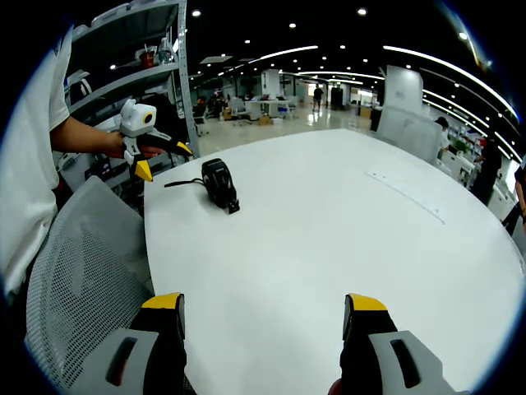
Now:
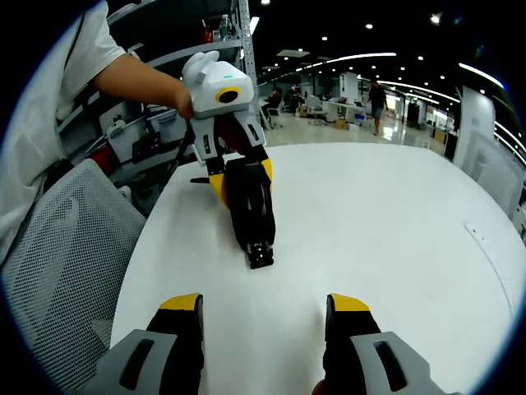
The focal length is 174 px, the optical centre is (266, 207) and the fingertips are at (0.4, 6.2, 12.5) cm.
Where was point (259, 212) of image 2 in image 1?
[227, 186]
